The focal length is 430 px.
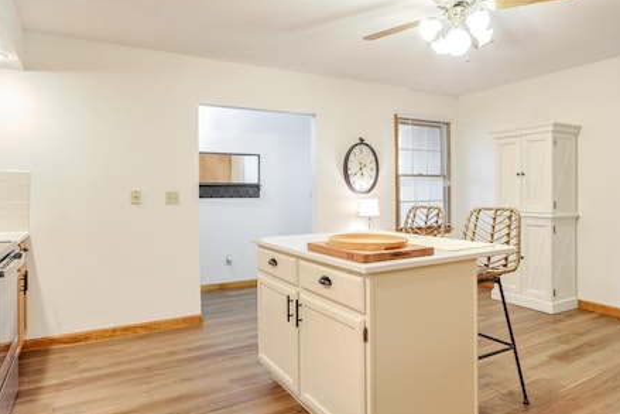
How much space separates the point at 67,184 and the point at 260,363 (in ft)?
6.61

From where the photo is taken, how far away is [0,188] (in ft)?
10.6

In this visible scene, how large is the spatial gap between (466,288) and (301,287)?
79 centimetres

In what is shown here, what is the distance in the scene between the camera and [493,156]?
4.87 meters

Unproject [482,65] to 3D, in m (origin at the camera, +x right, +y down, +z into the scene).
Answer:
(1.68, -1.38, 4.03)

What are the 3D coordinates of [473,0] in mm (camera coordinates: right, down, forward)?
(941, -1182, 2351)

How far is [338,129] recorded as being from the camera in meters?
4.57

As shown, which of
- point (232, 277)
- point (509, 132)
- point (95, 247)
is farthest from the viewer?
point (232, 277)

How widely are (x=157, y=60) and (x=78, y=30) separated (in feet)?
2.05

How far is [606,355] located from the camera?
2.95 metres

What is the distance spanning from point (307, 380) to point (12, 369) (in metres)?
1.60

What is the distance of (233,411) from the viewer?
7.76ft

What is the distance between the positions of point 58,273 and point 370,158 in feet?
10.1

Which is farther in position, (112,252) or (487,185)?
(487,185)

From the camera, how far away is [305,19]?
2940mm

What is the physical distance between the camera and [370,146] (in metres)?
4.76

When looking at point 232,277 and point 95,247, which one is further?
point 232,277

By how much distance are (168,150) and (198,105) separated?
0.49m

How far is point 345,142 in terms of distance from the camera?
461cm

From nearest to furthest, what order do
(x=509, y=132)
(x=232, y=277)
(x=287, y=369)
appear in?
(x=287, y=369) < (x=509, y=132) < (x=232, y=277)

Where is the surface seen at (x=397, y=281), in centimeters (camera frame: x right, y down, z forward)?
(36, 30, 174)

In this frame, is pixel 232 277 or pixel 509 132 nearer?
pixel 509 132

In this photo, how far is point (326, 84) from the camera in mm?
4477
